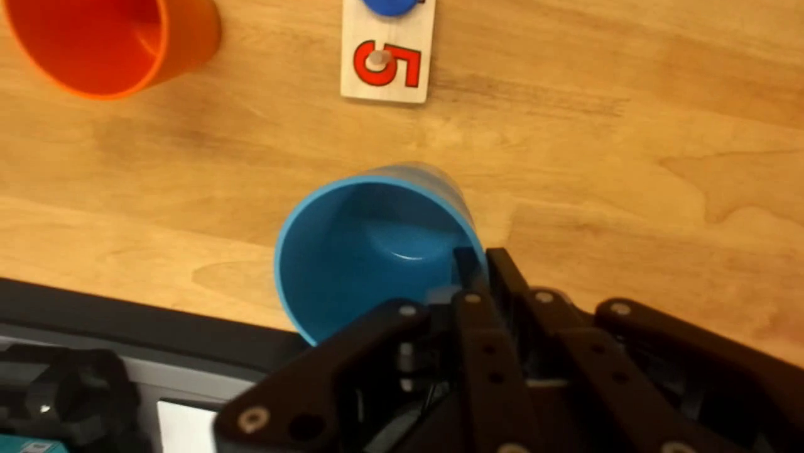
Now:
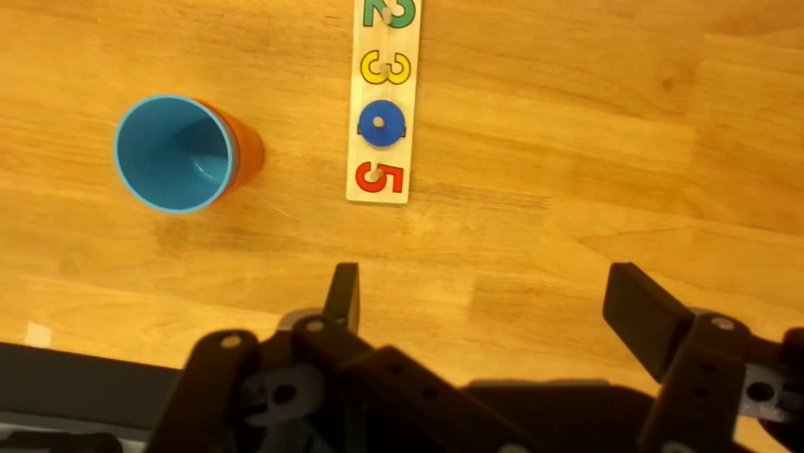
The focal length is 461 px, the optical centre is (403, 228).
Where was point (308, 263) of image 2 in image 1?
[293, 181]
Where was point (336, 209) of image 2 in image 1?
[329, 109]
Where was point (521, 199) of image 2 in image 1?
[586, 102]
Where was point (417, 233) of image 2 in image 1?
[438, 146]
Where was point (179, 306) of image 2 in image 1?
[136, 230]
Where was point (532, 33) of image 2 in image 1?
out of view
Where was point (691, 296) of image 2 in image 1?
[803, 241]
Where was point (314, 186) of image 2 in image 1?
[298, 76]
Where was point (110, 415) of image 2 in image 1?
[107, 331]
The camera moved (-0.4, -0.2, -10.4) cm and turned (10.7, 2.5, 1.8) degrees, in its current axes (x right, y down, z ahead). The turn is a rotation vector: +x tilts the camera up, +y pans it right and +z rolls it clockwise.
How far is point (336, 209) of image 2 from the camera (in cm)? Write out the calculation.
In image 1: (329, 109)
Lens distortion: small
Corrected for the turn = (329, 109) rotated by (-10.7, -2.5, -1.8) degrees = (308, 200)
Shift in x = 308 - 336 = -28 px
Pixels from centre = 308 - 403 = -95 px
Depth = (focal length * move right - pixels from centre * move ahead) / shift = (461 * (-0.4) - (-95) * (-10.4)) / (-28) = (-184.4 - 988) / (-28) = -1172.4 / (-28) = 41.9 cm
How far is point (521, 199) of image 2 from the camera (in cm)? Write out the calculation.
In image 1: (586, 102)
Lens distortion: small
Corrected for the turn = (586, 102) rotated by (-10.7, -2.5, -1.8) degrees = (555, 187)
Shift in x = 555 - 521 = 34 px
Pixels from centre = 555 - 403 = 152 px
Depth = (focal length * move right - pixels from centre * move ahead) / shift = (461 * (-0.4) - 152 * (-10.4)) / 34 = (-184.4 - (-1580.8)) / 34 = 1396.4 / 34 = 41.1 cm
